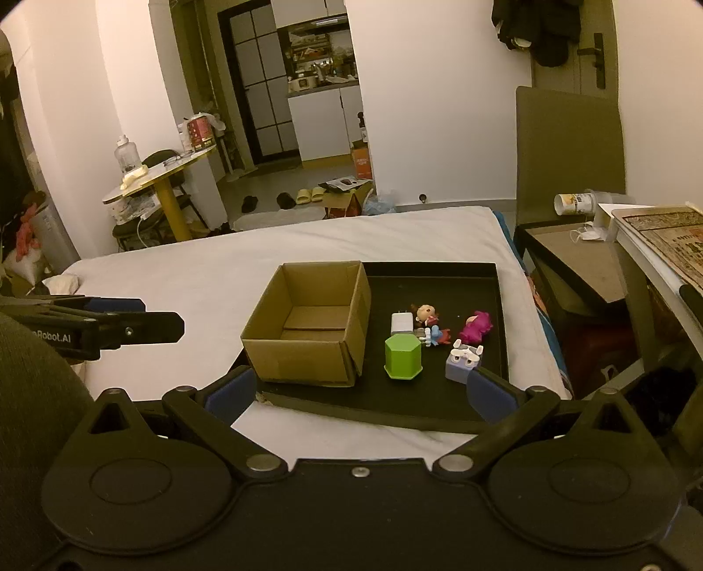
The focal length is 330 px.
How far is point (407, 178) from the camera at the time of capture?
1739 mm

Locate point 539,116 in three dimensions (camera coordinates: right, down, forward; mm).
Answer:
(504, -484, 729)

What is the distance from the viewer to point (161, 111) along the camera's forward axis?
1.496 m

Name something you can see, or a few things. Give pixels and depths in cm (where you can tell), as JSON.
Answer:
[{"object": "white charger", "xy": [400, 323], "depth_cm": 53.1}, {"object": "black tray", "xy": [497, 316]}, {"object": "small doll", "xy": [425, 312], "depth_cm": 53.2}, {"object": "green hexagonal block", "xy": [404, 356], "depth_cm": 43.6}, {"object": "grey-purple cube toy", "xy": [461, 361], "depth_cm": 42.5}]

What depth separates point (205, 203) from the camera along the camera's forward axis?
1935 millimetres

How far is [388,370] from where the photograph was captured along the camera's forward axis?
1.512ft

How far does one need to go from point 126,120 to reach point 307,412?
219.1cm

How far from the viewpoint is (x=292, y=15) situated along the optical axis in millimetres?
2050

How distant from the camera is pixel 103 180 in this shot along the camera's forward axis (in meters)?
1.494

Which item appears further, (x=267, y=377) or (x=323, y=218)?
(x=323, y=218)

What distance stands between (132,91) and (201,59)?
1607 mm

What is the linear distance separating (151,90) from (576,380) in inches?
95.22

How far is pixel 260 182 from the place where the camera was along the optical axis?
279.9cm

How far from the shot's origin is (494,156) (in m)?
1.576

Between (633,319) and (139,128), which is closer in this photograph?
(633,319)

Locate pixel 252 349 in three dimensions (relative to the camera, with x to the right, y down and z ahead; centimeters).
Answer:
(-14.8, 8.5, 43.0)

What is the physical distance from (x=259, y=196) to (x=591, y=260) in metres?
2.391

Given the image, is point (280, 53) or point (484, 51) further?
point (280, 53)
